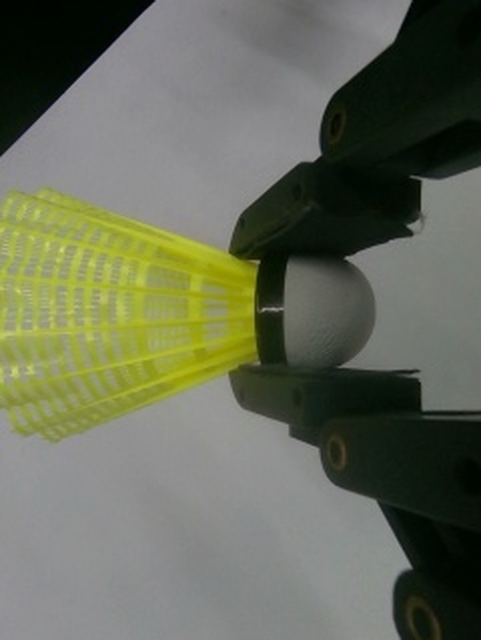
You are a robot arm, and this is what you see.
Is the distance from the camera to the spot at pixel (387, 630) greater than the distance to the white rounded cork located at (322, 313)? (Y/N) Y
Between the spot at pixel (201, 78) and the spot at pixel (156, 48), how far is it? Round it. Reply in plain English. 7 centimetres
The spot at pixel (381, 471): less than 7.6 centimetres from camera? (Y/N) Y
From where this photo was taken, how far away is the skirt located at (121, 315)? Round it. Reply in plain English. The camera is 8 centimetres from the skirt located at (121, 315).
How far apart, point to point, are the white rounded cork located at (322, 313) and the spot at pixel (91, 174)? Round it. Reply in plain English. It comes to 32 centimetres.
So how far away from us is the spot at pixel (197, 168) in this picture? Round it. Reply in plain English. Close to 31 centimetres.
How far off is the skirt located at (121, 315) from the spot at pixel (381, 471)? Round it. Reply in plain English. Straight line: 5 centimetres.
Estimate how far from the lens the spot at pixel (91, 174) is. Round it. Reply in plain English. Approximately 35 centimetres.
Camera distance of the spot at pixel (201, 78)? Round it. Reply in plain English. 35 centimetres from the camera.
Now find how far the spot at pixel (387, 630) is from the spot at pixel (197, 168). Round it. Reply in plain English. 29 centimetres
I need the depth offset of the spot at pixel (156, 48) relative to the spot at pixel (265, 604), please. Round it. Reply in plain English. About 20 centimetres further away.
